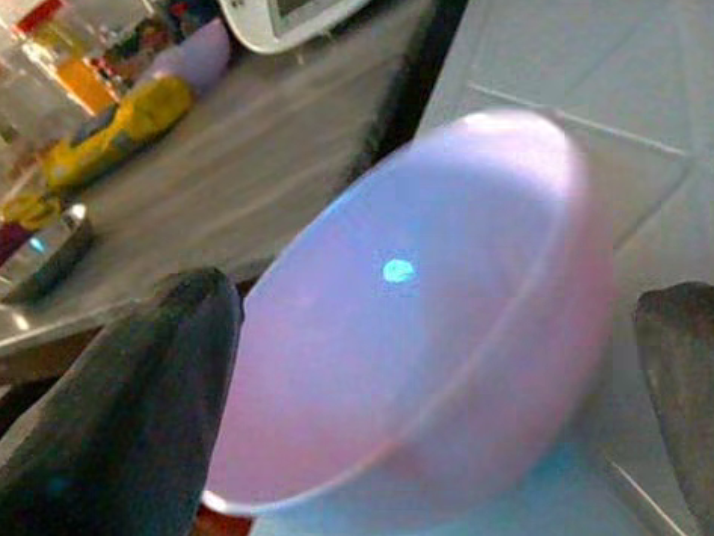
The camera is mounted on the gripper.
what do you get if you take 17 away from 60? it's 43
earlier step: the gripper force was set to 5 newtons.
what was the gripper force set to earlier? it was set to 5 newtons.
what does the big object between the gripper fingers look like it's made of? probably plastic
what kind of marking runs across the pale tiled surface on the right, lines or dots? lines
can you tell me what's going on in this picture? a pinkish-purple bowl sits tilted between two dark gripper fingers, with a cluttered countertop in the background.
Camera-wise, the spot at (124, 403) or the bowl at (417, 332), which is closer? the spot at (124, 403)
